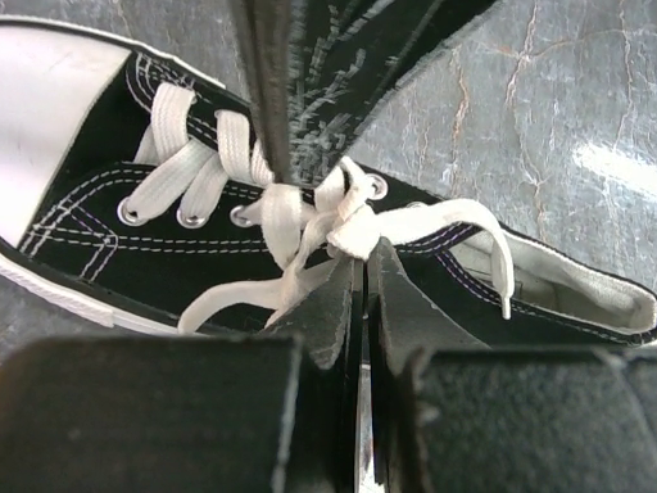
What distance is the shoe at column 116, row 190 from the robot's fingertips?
~8 cm
